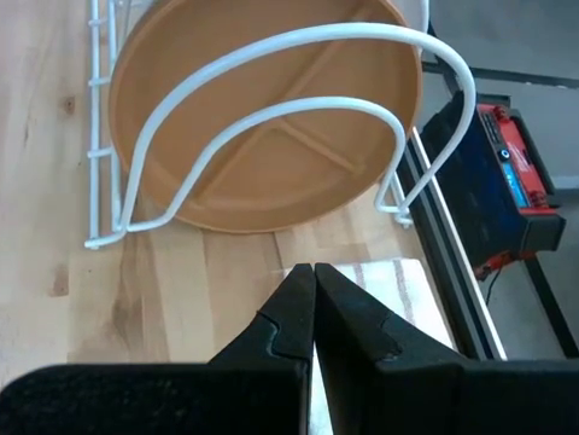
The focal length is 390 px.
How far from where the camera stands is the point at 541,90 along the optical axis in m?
2.004

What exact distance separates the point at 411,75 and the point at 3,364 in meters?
0.289

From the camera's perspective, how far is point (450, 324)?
0.300 metres

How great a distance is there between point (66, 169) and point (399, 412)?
30.0cm

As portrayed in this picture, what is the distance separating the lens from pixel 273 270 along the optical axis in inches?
11.54

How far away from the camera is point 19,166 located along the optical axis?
0.908ft

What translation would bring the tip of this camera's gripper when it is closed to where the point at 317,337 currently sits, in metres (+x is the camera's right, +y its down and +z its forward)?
(-0.003, 0.010, -0.019)

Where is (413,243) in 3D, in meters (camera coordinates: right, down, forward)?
(0.105, 0.022, 0.334)

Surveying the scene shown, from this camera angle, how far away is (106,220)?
0.275 meters

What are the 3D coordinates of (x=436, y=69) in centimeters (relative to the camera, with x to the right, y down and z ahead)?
(69.3, -69.8, 184.9)

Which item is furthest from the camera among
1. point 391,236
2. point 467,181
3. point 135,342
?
point 467,181

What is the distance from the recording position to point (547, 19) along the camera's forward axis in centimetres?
237.2

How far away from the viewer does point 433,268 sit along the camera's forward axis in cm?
32.1

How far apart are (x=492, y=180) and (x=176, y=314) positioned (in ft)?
3.483

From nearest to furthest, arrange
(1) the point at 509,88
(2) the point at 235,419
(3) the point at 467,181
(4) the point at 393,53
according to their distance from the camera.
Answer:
(2) the point at 235,419 → (4) the point at 393,53 → (3) the point at 467,181 → (1) the point at 509,88

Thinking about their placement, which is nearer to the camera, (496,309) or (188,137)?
(188,137)

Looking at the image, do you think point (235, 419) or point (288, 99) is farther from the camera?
point (288, 99)

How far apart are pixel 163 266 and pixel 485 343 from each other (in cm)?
24.3

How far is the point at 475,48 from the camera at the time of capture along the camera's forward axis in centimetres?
202.4

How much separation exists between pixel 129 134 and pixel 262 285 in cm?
13.6

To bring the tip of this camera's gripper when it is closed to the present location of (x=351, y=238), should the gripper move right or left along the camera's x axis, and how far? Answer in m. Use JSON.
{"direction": "right", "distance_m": 0.041}

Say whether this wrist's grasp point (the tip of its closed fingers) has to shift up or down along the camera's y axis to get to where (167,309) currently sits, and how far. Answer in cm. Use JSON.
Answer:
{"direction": "down", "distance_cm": 4.4}

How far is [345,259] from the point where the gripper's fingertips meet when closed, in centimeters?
20.8

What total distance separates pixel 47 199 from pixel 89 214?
1.19 inches

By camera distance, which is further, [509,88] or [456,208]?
[509,88]

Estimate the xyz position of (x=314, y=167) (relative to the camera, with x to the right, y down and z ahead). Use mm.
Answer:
(18, -36, 282)

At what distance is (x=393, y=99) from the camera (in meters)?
0.241
